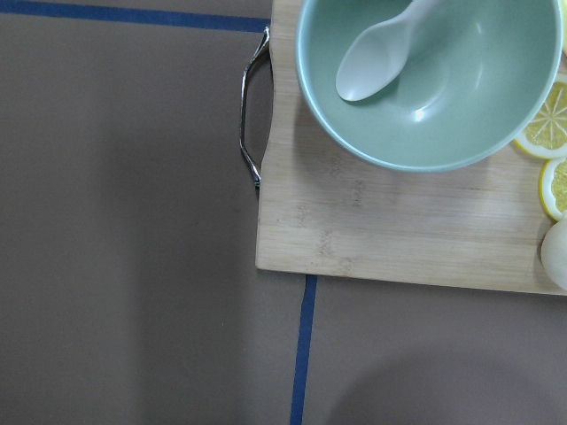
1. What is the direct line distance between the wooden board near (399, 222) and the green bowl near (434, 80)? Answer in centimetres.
around 10.0 centimetres
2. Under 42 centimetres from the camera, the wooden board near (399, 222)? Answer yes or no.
yes
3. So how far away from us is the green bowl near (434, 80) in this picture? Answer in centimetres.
around 26.6 centimetres
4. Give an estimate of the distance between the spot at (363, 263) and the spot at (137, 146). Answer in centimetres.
around 19.2 centimetres
